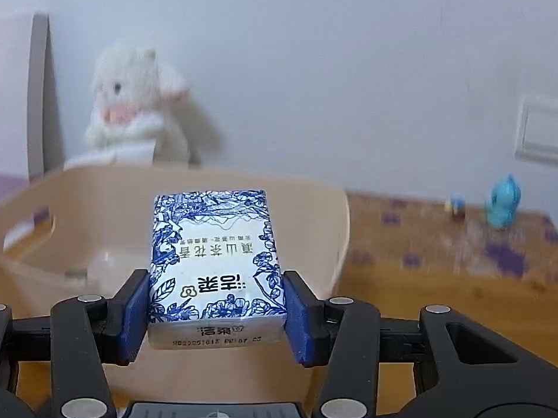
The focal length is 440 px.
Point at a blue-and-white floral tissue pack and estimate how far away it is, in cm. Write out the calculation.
Position in the image: (214, 265)
Endpoints: (150, 270), (279, 268)
Size in pixels = √((279 − 150)² + (270 − 268)²) = 129 px
Physical size ≈ 4.1 cm
Depth = focal length × physical size ÷ size in pixels = 440 × 4.1 ÷ 129 = 14.0 cm
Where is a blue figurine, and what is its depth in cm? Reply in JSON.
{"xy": [506, 195], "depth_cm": 51.7}
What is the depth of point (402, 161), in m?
0.63
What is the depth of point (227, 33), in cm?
64.8
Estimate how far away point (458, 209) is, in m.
0.57
